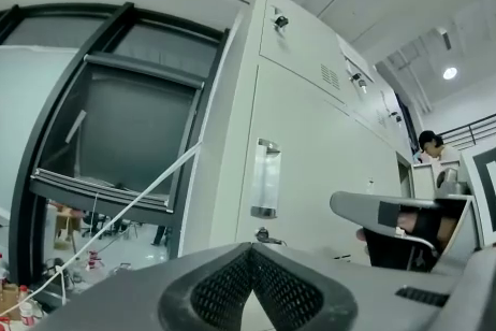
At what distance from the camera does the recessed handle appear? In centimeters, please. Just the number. 21.9
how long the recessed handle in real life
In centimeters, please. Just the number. 10.5
